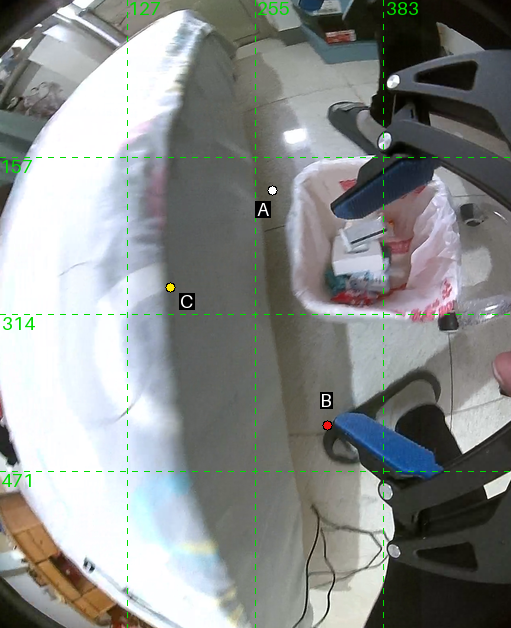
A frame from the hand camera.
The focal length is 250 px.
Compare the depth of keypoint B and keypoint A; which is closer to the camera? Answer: Keypoint B
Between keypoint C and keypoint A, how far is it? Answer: 53.2 cm
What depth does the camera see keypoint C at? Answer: 14.0 cm
